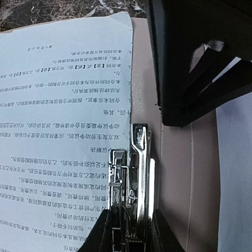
What's the forward offset of the metal clip at (131, 173) from the fingertips along the tool axis (millimetres)? Answer: Roughly 19 mm.
In the wrist image, what vertical offset does the metal clip at (131, 173) have from the end effector's pointing axis (millimetres)? Answer: Up by 18 mm.
Let me know the depth of the tan folder at (175, 168). I need it in millimetres. Answer: Roughly 109 mm.
Estimate the left/right move needed to align the gripper with the tan folder at (175, 168). I need it in millimetres. Answer: Right by 28 mm.
I'd like to know the vertical offset, gripper frame, from my fingers' line to the tan folder at (175, 168). I need it in millimetres. Answer: Up by 16 mm.
